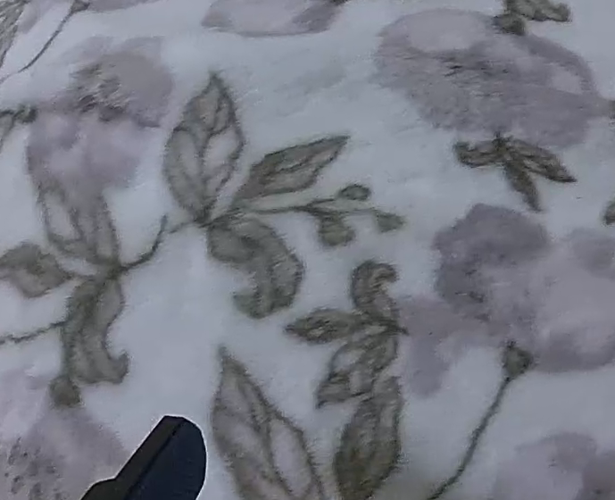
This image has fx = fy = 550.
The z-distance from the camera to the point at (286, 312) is 6 in.
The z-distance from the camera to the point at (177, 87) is 7 in.
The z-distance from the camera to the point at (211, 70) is 7 in.
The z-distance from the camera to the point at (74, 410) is 6 in.
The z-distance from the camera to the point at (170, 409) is 6 in.
